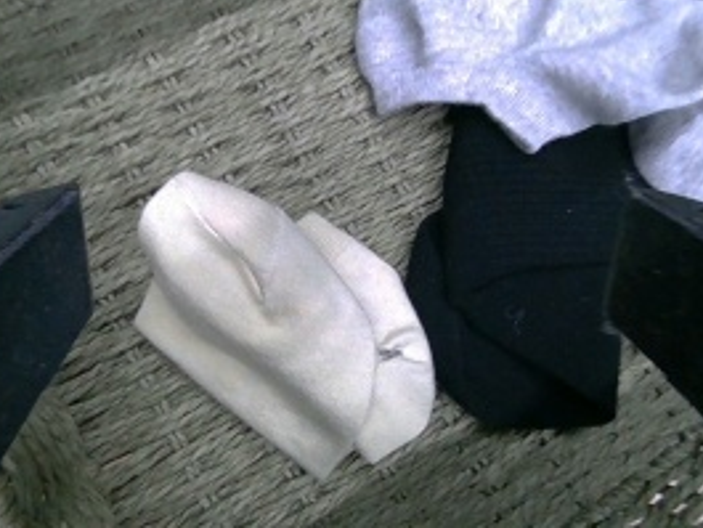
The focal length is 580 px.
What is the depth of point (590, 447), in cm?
19.9
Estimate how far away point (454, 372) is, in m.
0.19
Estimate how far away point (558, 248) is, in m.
0.19
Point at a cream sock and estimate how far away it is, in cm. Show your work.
Pixel: (279, 319)
Edge pixels: (147, 208), (422, 428)
Size in pixels = √((422 − 147)² + (428 − 208)²) = 352 px
True size ≈ 10.4 cm
Distance = focal length × true size / size in pixels = 580 × 10.4 / 352 = 17.1 cm
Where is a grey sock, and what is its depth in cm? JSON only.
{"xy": [547, 38], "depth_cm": 19.4}
